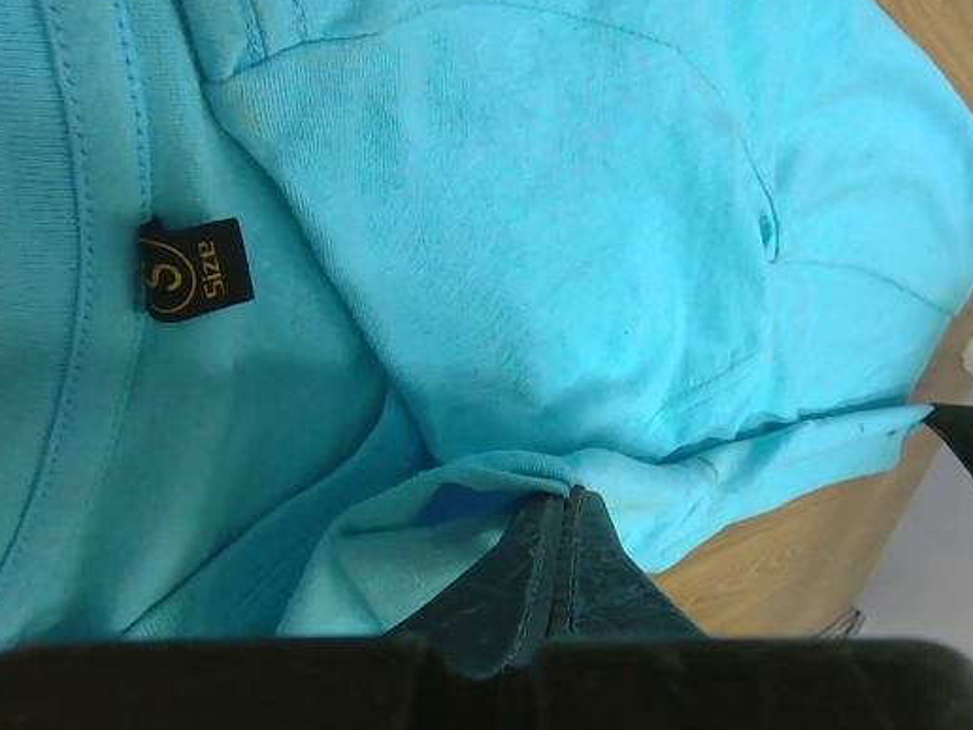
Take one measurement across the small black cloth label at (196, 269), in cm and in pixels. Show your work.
Real size ≈ 1.4 cm
Edge pixels: (192, 228), (201, 313)
Size in the image = √((201 - 192)² + (313 - 228)²) = 85 px
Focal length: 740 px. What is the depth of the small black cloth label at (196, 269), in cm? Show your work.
Distance from the camera = focal length × real size / size in the image = 740 × 1.4 / 85 = 12.2 cm
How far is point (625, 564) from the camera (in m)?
0.101
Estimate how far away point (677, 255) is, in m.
0.224
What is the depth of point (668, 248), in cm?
21.8
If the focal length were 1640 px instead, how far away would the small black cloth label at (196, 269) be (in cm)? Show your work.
Distance from the camera = focal length × real size / size in the image = 1640 × 1.4 / 85 = 27.0 cm
